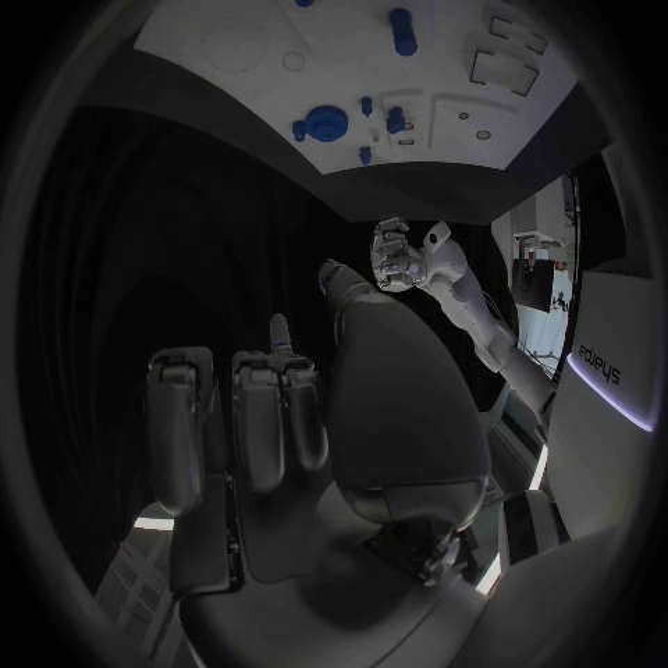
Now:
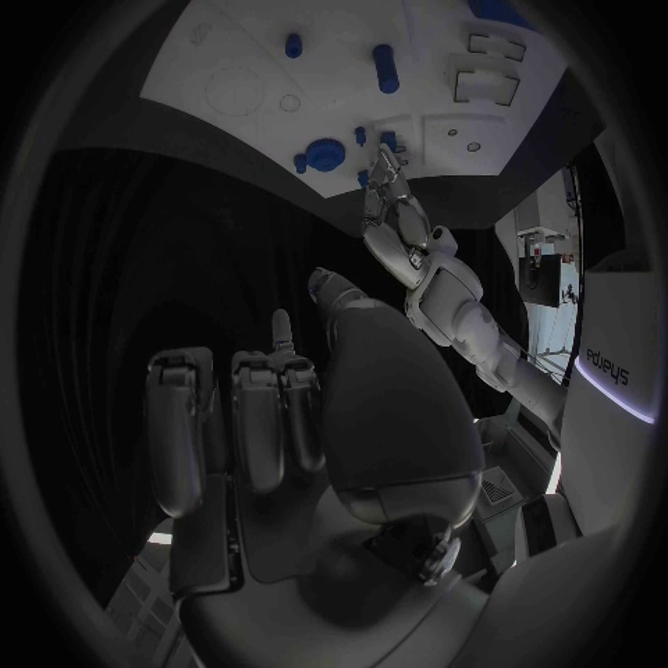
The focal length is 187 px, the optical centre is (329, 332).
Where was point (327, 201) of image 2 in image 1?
[325, 177]
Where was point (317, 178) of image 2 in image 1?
[316, 150]
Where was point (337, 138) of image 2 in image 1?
[341, 106]
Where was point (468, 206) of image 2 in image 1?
[469, 199]
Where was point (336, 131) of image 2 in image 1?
[340, 98]
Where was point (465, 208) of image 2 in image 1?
[466, 200]
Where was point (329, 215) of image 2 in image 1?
[325, 193]
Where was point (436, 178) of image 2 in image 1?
[440, 165]
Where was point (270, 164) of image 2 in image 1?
[267, 131]
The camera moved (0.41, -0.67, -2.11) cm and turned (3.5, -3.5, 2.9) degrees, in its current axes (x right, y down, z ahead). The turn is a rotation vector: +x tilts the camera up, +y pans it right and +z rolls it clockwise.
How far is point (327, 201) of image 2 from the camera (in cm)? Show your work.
Match in image 1: (325, 177)
Lens distortion: too large to triangulate
Estimated depth ≈ 44.3 cm
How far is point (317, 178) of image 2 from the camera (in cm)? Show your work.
Match in image 1: (316, 150)
Lens distortion: too large to triangulate
Estimated depth ≈ 32.5 cm
